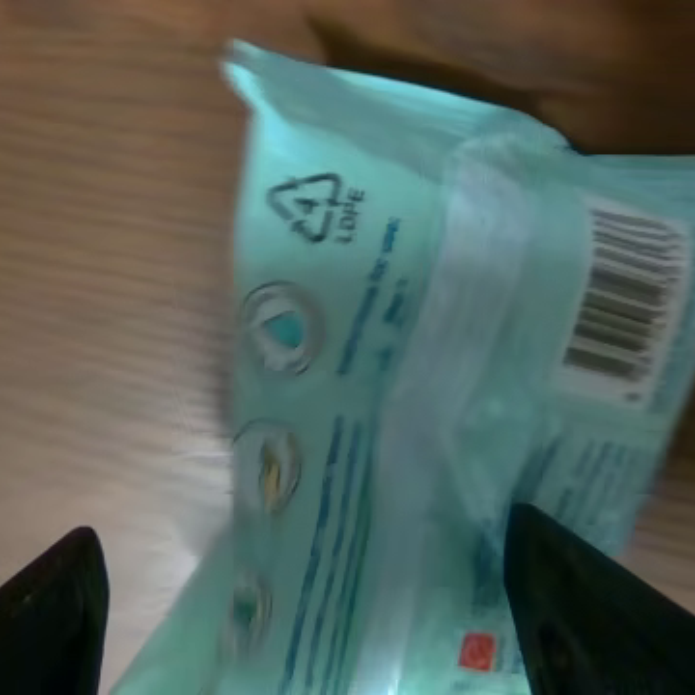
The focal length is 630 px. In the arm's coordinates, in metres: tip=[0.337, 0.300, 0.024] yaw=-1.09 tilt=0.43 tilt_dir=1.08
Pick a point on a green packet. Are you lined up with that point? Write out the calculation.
Green packet: at (485, 273)
Where the gripper would land: (306, 545)
Offset right in the picture ≈ 0.029 m
Offset up in the picture ≈ 0.046 m
Picture right, in the arm's axes = (cos(yaw), sin(yaw)) = (cos(-1.09), sin(-1.09)) = (0.462, -0.887)
Picture up, in the arm's axes = (-sin(yaw), cos(yaw)) = (0.887, 0.462)
Move = offset right · picture right + offset up · picture up = 0.029 · (0.462, -0.887) + 0.046 · (0.887, 0.462) = (0.054, -0.004) m
Target = tip + move = (0.337, 0.300) + (0.054, -0.004) = (0.391, 0.296) m
Distance to move = √(0.054² + (-0.004)²) = 0.054 m
Lined up (within 0.02 m)? 0.054 ≥ 0.02, so no
